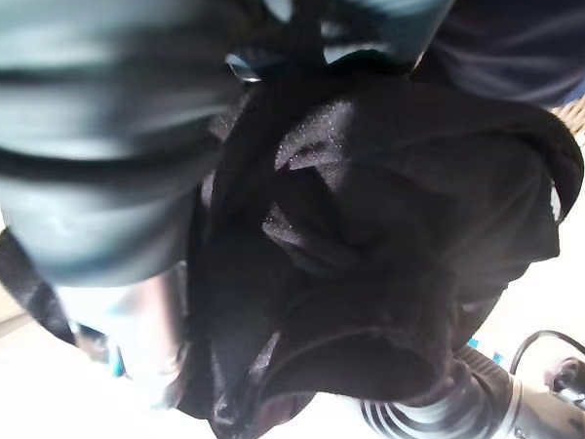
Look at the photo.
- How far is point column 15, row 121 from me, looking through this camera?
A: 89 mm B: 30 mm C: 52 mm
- C
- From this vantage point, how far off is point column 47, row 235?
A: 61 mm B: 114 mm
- A
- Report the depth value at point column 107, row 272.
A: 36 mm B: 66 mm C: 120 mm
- B
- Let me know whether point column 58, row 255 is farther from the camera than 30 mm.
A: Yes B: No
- A
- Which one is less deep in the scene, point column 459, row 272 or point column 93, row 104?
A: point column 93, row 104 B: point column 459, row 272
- A
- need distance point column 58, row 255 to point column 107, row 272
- 10 mm
